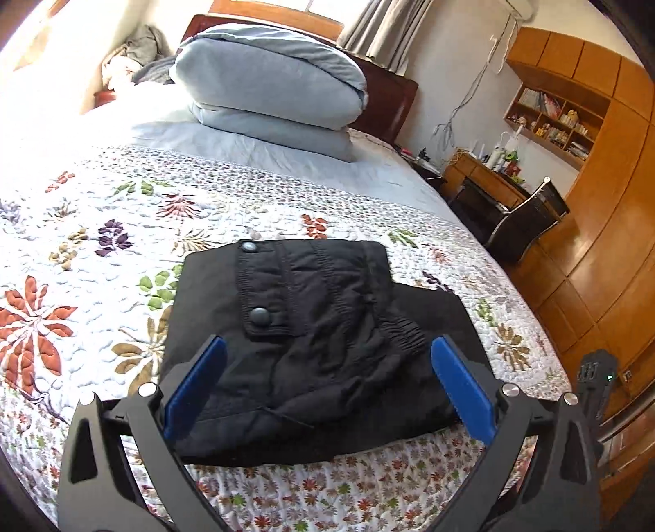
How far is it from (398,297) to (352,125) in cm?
170.9

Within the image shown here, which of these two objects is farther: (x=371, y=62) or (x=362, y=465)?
(x=371, y=62)

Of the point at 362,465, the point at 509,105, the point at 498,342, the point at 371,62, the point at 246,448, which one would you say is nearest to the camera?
the point at 246,448

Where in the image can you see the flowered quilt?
[82,245]

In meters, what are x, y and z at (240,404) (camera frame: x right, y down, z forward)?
(-0.075, 0.114, 0.181)

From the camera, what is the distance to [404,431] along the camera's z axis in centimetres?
21.4

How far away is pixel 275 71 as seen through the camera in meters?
0.629

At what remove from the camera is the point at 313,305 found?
0.819ft

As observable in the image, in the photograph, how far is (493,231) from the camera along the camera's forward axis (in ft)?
4.100

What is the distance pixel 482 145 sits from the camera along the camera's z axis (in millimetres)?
1937

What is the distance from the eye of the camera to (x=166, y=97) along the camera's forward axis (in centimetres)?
69.7

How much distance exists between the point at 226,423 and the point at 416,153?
89.29 inches

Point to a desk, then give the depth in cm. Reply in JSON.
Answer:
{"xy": [483, 180], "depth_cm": 174.9}

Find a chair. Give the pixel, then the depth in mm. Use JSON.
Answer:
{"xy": [528, 221], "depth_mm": 1051}

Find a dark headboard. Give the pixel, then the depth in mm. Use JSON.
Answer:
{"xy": [389, 102], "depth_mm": 1552}

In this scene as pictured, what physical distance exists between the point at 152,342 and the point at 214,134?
751 millimetres

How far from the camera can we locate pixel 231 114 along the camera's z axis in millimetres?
711

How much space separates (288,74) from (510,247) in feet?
4.772

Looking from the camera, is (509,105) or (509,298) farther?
(509,105)

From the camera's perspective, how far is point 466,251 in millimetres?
698

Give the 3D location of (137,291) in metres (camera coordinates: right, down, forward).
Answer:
(-0.233, 0.027, 0.242)
